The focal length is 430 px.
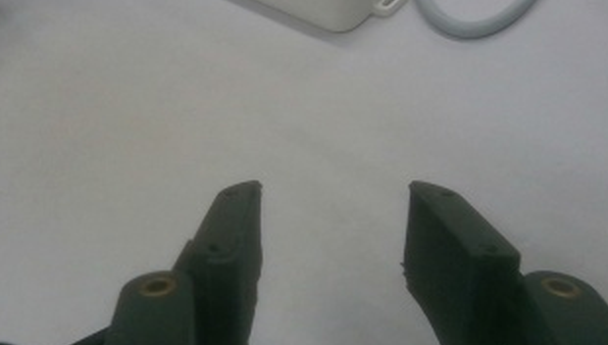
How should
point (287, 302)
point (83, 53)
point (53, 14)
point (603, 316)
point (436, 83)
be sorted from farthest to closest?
1. point (53, 14)
2. point (83, 53)
3. point (436, 83)
4. point (287, 302)
5. point (603, 316)

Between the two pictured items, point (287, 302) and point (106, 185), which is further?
point (106, 185)

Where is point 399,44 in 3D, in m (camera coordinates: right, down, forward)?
(0.048, -0.065, 0.218)

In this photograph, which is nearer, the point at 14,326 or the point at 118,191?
the point at 14,326

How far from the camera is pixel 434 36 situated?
216 mm

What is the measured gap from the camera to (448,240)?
0.078 m

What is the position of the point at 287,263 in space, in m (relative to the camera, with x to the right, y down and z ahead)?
(-0.006, 0.034, 0.159)

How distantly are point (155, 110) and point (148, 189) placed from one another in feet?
0.166

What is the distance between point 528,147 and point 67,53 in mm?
269

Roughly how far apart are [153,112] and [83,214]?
0.064 m

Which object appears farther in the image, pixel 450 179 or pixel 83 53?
pixel 83 53

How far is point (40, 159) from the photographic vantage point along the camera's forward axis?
0.712 feet

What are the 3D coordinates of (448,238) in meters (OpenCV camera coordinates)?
(0.026, 0.012, 0.078)

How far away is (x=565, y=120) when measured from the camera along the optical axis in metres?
0.174

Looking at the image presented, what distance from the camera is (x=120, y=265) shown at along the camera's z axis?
6.75 inches

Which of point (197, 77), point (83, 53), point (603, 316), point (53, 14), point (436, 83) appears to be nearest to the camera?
point (603, 316)

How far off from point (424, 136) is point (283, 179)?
6.3 centimetres

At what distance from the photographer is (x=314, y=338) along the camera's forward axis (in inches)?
5.59

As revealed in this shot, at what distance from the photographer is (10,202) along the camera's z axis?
0.665 ft

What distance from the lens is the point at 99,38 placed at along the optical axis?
27.4cm

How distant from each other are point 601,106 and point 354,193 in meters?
0.107

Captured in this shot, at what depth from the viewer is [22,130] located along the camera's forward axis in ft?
0.767

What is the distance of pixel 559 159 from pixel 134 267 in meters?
0.172
